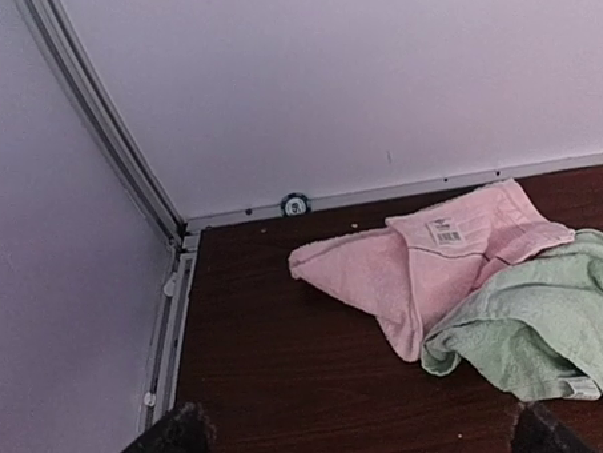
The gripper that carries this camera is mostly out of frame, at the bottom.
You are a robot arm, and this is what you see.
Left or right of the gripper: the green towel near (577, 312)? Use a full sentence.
Relative to my fingers, the green towel near (577, 312) is on my right.

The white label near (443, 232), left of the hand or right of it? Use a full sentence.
Relative to the gripper, the white label near (443, 232) is on the right.

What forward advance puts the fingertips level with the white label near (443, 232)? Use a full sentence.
The forward offset of the white label near (443, 232) from the gripper's fingertips along the approach axis is 33.1 centimetres.

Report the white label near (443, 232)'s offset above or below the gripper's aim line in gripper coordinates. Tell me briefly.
It's 12.7 centimetres down in the gripper's frame.

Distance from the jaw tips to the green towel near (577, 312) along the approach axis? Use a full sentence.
For the fingertips to be even with the green towel near (577, 312), the arm must advance 21.1 centimetres.

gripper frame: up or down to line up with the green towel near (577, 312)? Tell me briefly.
It's down in the gripper's frame.

